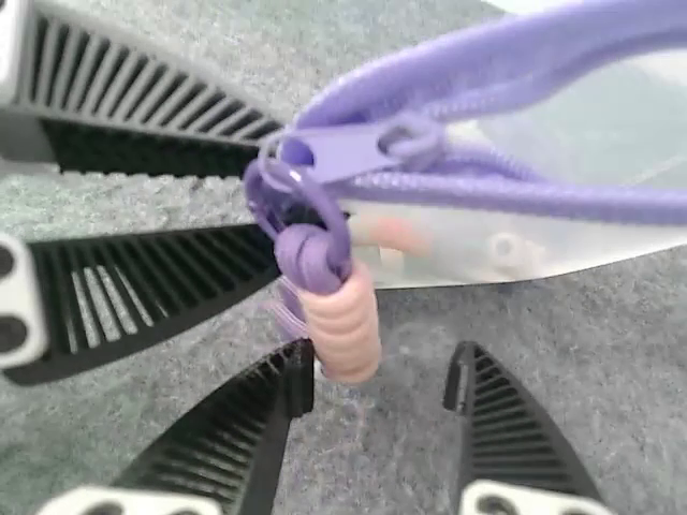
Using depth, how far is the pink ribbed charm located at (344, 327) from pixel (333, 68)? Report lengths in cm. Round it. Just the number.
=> 32
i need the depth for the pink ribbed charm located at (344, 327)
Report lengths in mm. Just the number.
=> 114
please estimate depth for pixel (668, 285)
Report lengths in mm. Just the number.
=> 298
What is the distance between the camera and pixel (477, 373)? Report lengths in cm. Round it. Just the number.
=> 12
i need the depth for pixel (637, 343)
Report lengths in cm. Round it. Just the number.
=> 27
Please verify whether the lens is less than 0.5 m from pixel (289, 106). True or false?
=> true
